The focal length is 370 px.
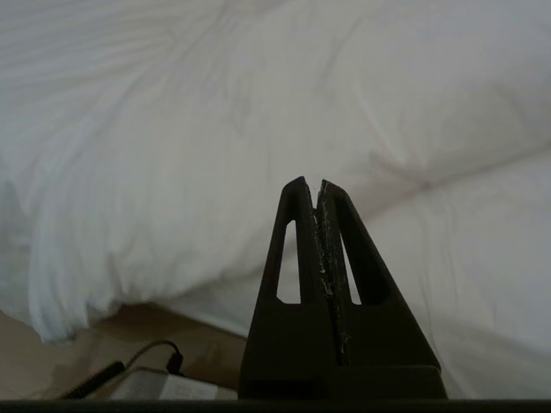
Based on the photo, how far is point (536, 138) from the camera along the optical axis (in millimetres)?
407

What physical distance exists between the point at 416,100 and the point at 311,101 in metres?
0.112

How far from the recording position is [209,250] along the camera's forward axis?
42.2 cm

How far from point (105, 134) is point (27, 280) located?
340mm

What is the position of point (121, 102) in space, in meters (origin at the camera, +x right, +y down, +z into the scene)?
(-0.226, -0.153, 0.545)

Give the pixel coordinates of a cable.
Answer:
[175,362]

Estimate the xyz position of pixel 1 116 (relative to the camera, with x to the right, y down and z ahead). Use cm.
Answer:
(-47.5, -15.6, 64.8)

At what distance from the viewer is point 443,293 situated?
37.5cm

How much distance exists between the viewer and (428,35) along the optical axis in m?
0.390

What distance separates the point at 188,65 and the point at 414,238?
383 mm

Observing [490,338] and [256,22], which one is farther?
[256,22]

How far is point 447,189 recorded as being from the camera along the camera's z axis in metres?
0.431

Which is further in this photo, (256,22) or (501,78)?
(256,22)

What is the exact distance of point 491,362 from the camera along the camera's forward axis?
368 millimetres

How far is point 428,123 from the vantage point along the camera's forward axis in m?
0.372

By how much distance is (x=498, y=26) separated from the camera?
1.202 feet

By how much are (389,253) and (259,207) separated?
0.500 ft
